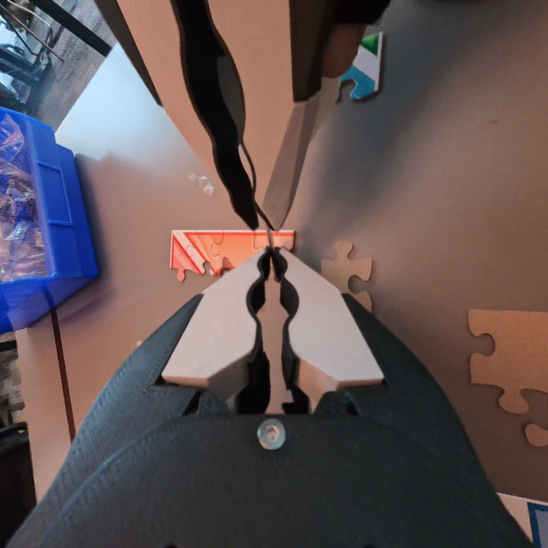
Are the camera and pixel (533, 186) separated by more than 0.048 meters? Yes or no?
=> yes
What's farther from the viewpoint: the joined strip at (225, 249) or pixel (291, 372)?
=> joined strip at (225, 249)
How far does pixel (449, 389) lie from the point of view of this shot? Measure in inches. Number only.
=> 5.0
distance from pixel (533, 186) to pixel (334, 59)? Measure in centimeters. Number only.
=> 11.5
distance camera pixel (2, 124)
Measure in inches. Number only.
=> 10.4
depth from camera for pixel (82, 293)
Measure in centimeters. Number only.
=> 31.2
